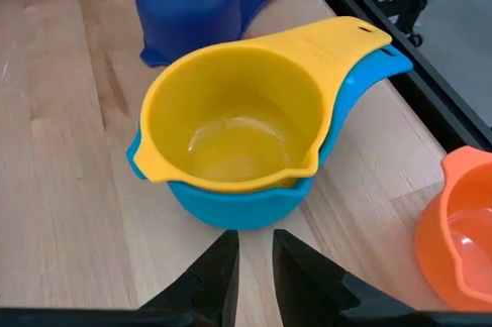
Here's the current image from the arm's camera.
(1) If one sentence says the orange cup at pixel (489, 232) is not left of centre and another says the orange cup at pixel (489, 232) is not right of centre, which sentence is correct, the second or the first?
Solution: the first
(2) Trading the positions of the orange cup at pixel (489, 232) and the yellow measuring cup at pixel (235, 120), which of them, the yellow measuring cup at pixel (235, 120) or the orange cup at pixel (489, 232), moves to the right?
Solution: the yellow measuring cup
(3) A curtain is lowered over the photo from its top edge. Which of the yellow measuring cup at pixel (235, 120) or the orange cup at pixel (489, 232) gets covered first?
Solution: the yellow measuring cup
